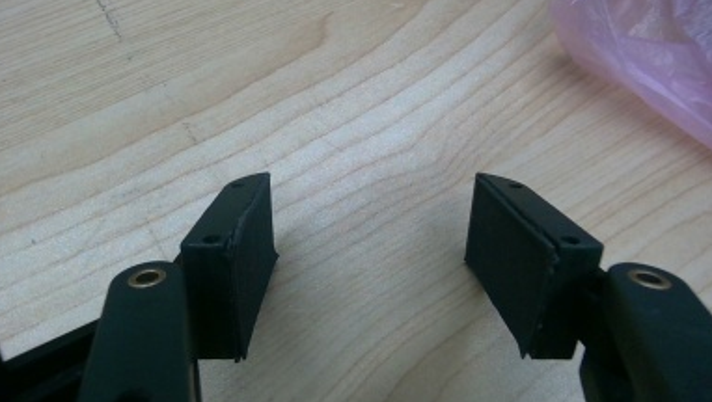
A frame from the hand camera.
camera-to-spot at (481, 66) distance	14cm
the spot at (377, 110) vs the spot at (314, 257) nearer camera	the spot at (314, 257)
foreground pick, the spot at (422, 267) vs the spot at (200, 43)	the spot at (422, 267)
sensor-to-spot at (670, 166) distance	13cm
